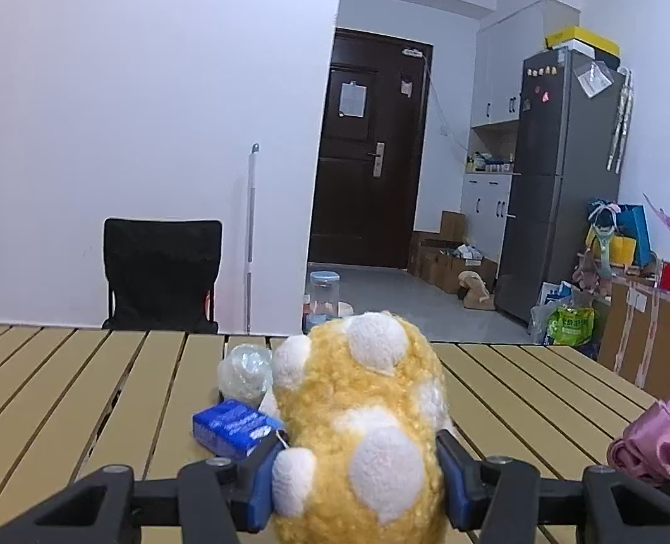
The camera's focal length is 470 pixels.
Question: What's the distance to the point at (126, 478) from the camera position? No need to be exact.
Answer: Maybe 0.1 metres.

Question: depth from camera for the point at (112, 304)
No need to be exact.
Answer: Depth: 1.3 metres.

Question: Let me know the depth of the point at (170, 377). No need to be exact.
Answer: The depth is 0.5 metres.

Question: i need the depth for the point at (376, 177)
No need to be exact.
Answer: I'd say 4.2 metres.

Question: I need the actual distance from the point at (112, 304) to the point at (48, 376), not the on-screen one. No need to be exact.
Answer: Around 0.9 metres, point to point.

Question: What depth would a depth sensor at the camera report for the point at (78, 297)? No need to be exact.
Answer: The depth is 1.7 metres.

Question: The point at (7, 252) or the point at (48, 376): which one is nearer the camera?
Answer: the point at (48, 376)

